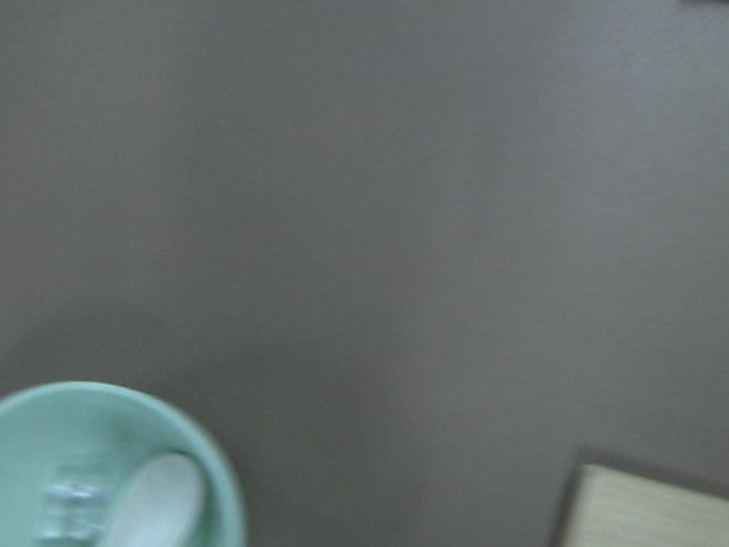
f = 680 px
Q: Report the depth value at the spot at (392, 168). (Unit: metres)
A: 0.331 m
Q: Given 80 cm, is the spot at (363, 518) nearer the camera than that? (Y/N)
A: Y
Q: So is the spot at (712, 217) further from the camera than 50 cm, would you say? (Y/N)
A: N
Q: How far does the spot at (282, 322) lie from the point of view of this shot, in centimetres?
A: 33.1 cm
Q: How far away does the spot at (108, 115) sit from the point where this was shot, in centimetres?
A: 34.8 cm
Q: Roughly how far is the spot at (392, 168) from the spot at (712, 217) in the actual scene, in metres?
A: 0.154 m
